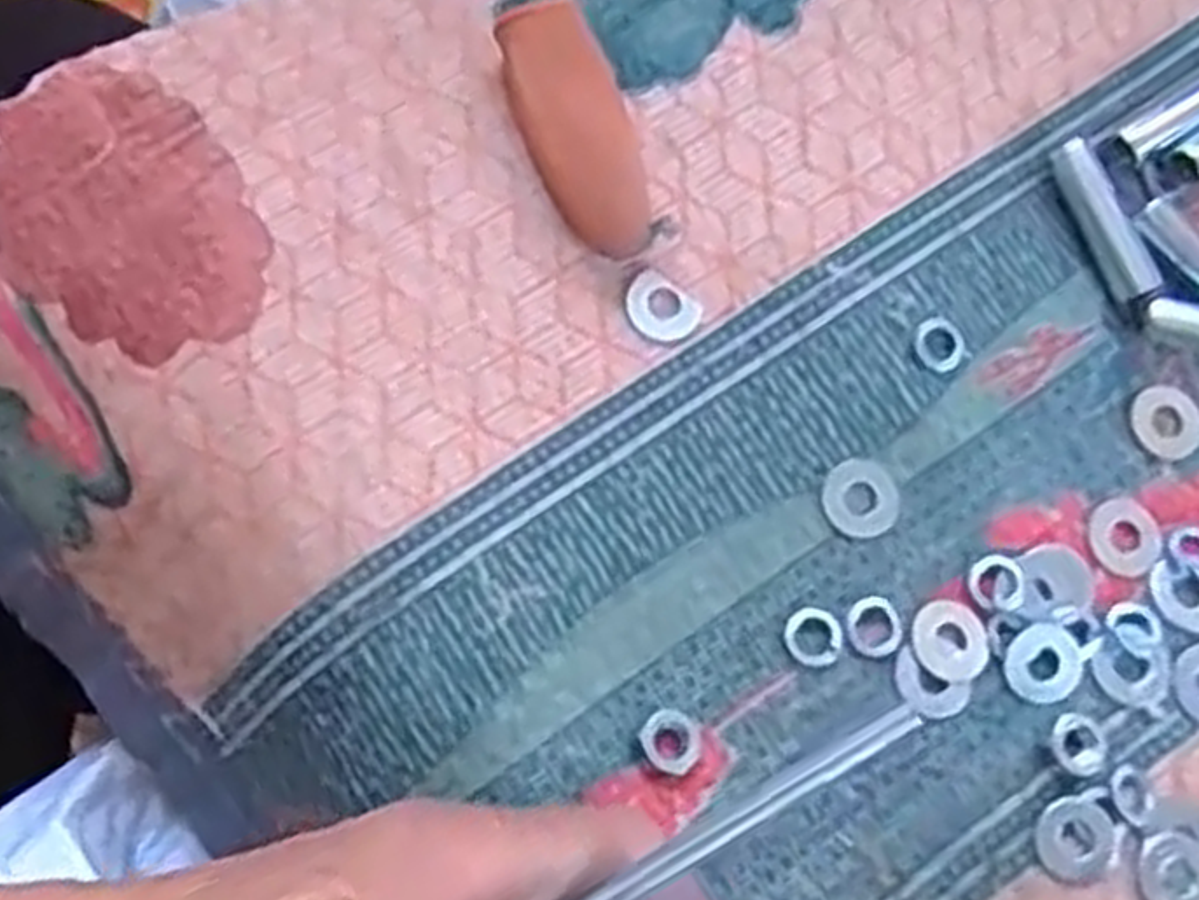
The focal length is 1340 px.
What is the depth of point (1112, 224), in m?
0.33
